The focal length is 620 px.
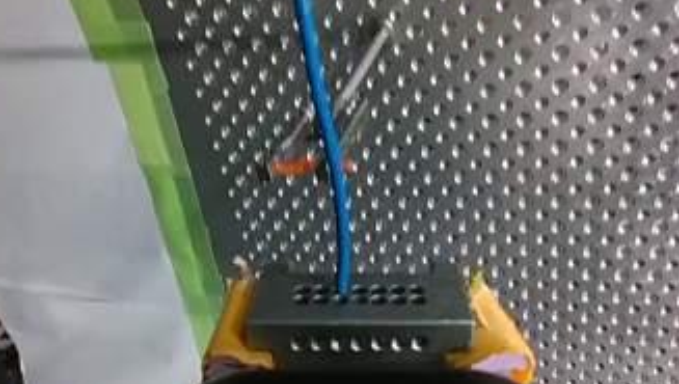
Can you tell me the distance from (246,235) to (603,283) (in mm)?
265

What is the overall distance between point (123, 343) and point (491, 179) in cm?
40.5

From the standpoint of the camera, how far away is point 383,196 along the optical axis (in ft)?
1.427

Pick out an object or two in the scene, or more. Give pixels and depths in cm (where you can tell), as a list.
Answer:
- thin post [370,48]
- connector [360,308]: 12.5 cm

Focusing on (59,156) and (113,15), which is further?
(59,156)

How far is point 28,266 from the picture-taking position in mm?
597

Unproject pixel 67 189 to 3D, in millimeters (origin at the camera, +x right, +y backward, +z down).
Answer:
(-224, -520, -1)

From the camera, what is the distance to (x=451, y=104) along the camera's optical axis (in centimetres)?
38.5

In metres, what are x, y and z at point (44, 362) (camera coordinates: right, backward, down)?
(-0.321, -0.683, 0.186)

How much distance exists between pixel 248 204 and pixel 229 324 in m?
0.347

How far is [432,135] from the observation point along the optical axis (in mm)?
399

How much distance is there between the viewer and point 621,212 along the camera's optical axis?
0.394 m

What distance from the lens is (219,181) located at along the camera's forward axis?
0.466m

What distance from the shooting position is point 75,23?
42.6 cm

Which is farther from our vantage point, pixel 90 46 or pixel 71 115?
pixel 71 115

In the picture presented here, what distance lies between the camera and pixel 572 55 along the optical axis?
1.151ft

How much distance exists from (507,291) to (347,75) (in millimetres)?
195

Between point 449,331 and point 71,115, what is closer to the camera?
point 449,331
